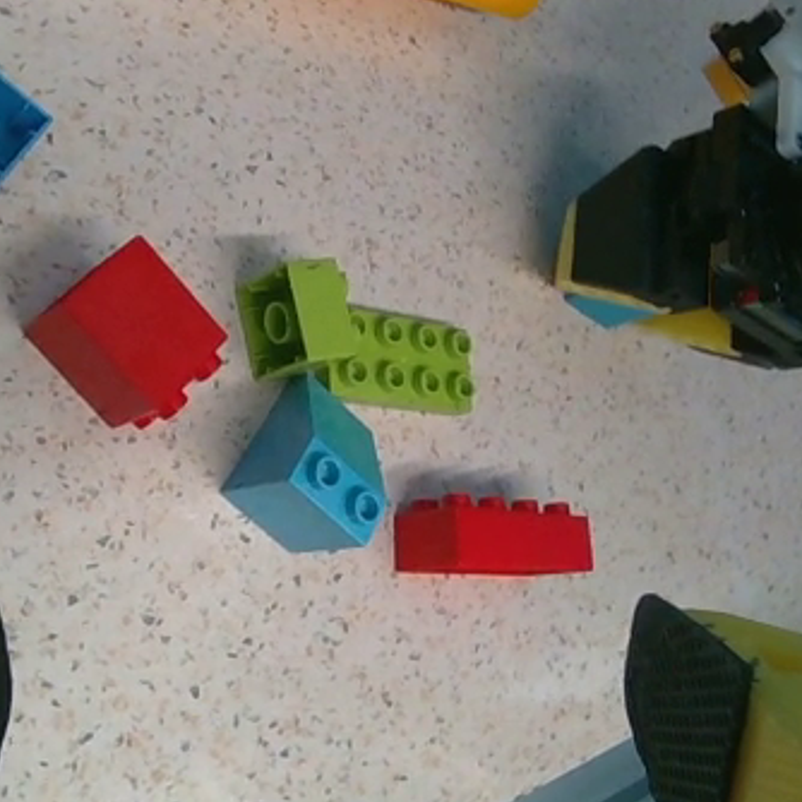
(1) In the camera image, which one lacks the other on its left side: the green lego at (x=411, y=363) or the red lego at (x=128, y=337)?
Solution: the red lego
(2) Which of the green lego at (x=411, y=363) or the red lego at (x=128, y=337) could be slid right, as the camera sees it, without getting any closer to the other?
Solution: the green lego
